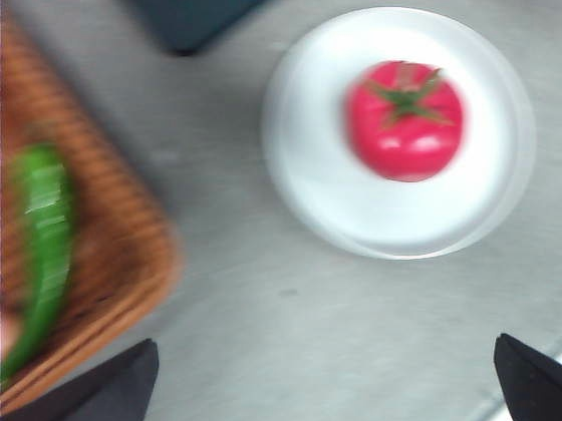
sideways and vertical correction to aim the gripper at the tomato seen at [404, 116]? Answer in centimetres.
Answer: 5.0 to the right, 4.2 up
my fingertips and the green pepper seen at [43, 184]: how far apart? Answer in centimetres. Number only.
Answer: 26.9
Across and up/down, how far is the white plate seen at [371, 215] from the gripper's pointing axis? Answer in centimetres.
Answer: 3.1 to the right, 3.1 down
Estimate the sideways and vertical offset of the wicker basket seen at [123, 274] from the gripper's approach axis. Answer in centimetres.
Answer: 14.8 to the left, 6.7 down
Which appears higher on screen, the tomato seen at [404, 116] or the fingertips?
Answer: the tomato seen at [404, 116]
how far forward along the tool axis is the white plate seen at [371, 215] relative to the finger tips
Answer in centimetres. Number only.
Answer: 22.4
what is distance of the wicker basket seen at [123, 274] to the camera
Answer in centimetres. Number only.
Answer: 32.9
